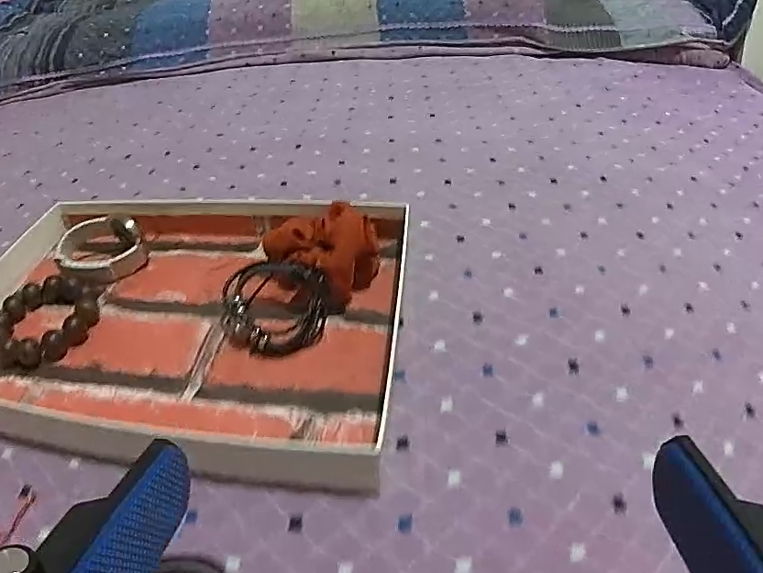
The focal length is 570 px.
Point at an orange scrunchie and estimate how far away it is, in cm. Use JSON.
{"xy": [337, 241], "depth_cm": 36.7}
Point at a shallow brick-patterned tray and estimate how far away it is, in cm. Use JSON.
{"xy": [302, 420], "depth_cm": 30.8}
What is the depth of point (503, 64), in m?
0.97
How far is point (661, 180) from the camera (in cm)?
56.3
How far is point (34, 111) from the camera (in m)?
0.87
